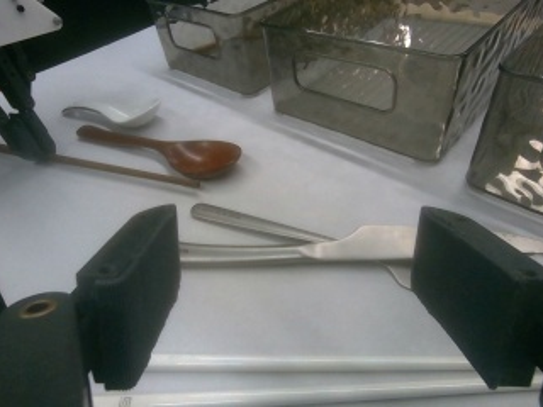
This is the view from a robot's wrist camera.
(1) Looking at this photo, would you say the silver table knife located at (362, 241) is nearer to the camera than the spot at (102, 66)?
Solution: Yes
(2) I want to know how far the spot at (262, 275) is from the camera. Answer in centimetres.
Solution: 20.8 centimetres
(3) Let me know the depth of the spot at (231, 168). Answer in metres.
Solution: 0.282 metres
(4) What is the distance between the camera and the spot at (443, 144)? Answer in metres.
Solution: 0.250 metres
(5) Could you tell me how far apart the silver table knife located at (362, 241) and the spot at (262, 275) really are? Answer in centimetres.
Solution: 5.9 centimetres
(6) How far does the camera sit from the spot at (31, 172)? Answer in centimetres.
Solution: 31.1 centimetres
